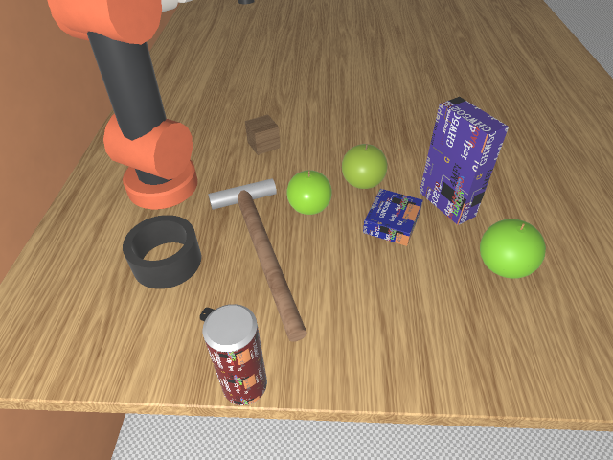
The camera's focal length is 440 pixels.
Work out whether the spot at pixel (185,207) or the can at (236,353) is the more distant one. Tell me briefly.
The spot at pixel (185,207) is more distant.
The spot at pixel (359,123) is how far from the can at (236,353)? A rough figure will do. Tell me briefly.
Around 62cm, point to point.
Depth of the box at (461,158) from the viewer? A rough figure will do. Tell me briefly.
Approximately 64cm.
Please tell me the depth of the cube at (262,134) as seen from the camera. A rough figure will do. Tell me briefly.
Approximately 81cm.
How far away from the viewer does the hammer at (264,249) sit? A rough figure will do. Tell me briefly.
It's about 64cm away.
What's the depth to the spot at pixel (70,21)? A rough figure will do. Tell me briefly.
55cm or so.
